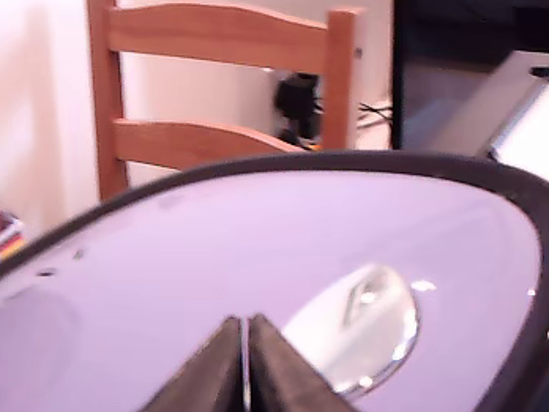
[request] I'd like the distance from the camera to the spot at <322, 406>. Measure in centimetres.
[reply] 9.7 centimetres.
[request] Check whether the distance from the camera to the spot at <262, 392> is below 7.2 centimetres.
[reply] Nope.
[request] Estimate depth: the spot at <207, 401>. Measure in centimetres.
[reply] 9.9 centimetres.
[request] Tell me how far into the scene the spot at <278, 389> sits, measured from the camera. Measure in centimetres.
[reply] 10.3 centimetres.
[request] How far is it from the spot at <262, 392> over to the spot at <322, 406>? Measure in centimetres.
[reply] 1.3 centimetres.
